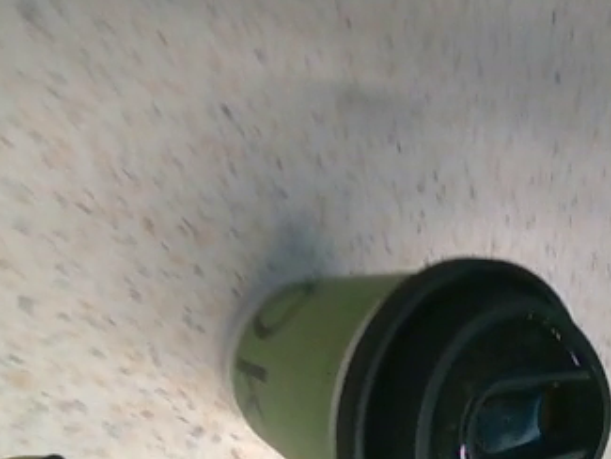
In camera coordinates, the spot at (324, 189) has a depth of 30.2 centimeters.
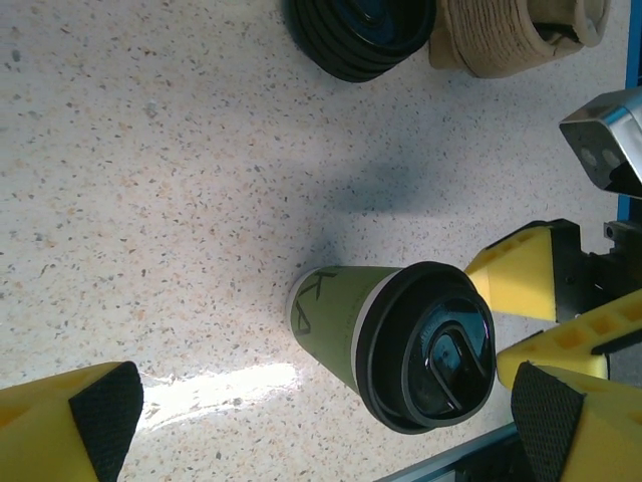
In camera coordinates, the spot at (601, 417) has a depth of 6.5 centimeters.
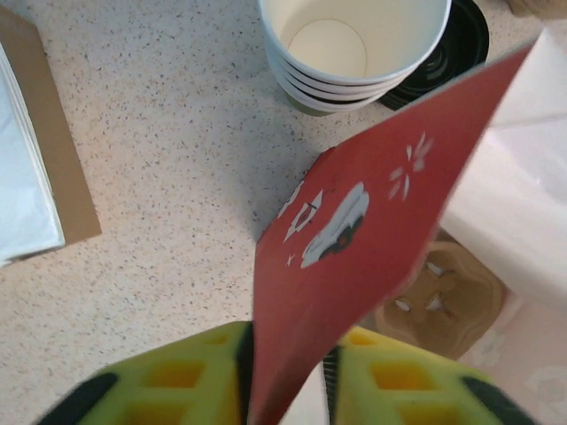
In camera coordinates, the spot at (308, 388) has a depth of 35.9 centimeters.
